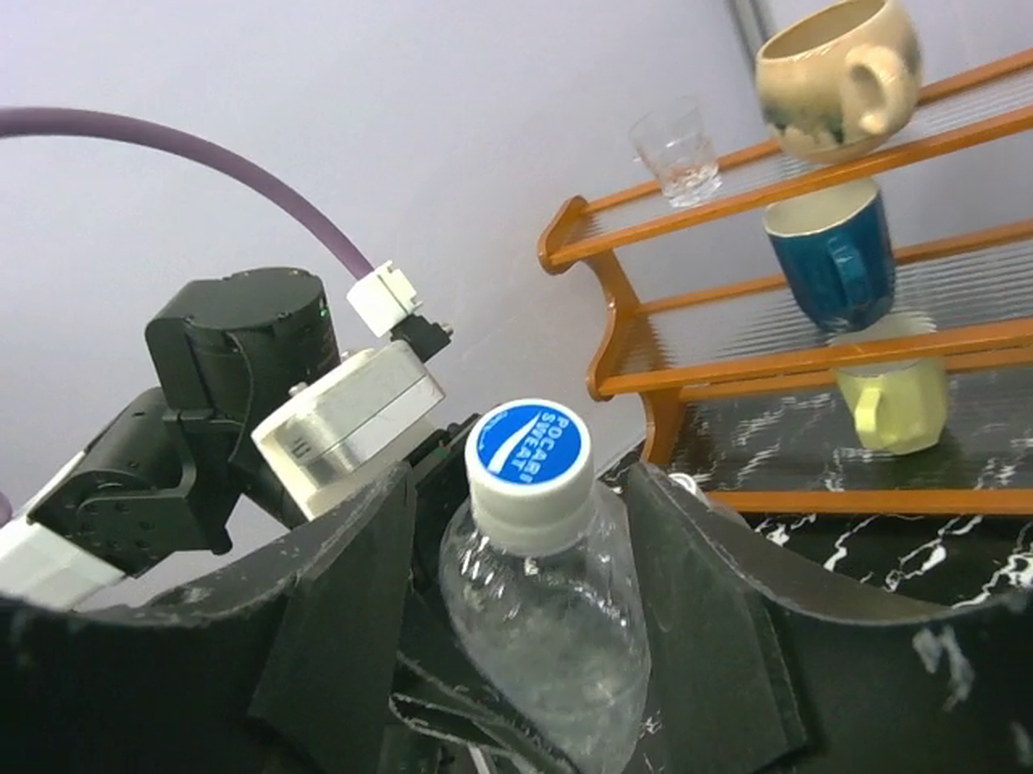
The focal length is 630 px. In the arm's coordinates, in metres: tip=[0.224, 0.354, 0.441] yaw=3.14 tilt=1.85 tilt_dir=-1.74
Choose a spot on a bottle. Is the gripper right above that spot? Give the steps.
Bottle: pixel (539, 587)
Going straight down, the gripper lands at: (515, 476)
Gap right in the picture: about -0.012 m (measured in the arm's xy plane; from this camera angle, the point appears right of the landing spot)
Gap up in the picture: about -0.003 m
Picture right, in the arm's axes = (cos(yaw), sin(yaw)) = (cos(3.14), sin(3.14)) = (-1.000, 0.002)
Picture up, in the arm's axes = (-sin(yaw), cos(yaw)) = (-0.002, -1.000)
Move = gap right * picture right + gap up * picture up = -0.012 * (-1.000, 0.002) + (-0.003) * (-0.002, -1.000) = (0.012, 0.003) m
Goal = tip + move = (0.224, 0.354) + (0.012, 0.003) = (0.236, 0.357) m
Distance to move = sqrt(0.012^2 + 0.003^2) = 0.012 m
Lined up (within 0.02 m)? 0.012 < 0.02, so yes
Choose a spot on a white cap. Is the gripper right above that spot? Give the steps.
White cap: pixel (528, 447)
Going straight down, the gripper lands at: (515, 476)
Gap right in the picture: about 0.008 m
Gap up in the picture: about -0.002 m
Picture right, in the arm's axes = (cos(yaw), sin(yaw)) = (cos(3.14), sin(3.14)) = (-1.000, 0.002)
Picture up, in the arm's axes = (-sin(yaw), cos(yaw)) = (-0.002, -1.000)
Move = gap right * picture right + gap up * picture up = 0.008 * (-1.000, 0.002) + (-0.002) * (-0.002, -1.000) = (-0.008, 0.002) m
Goal = tip + move = (0.224, 0.354) + (-0.008, 0.002) = (0.216, 0.356) m
Distance to move = sqrt((-0.008)^2 + 0.002^2) = 0.008 m
Lined up (within 0.02 m)? 0.008 < 0.02, so yes
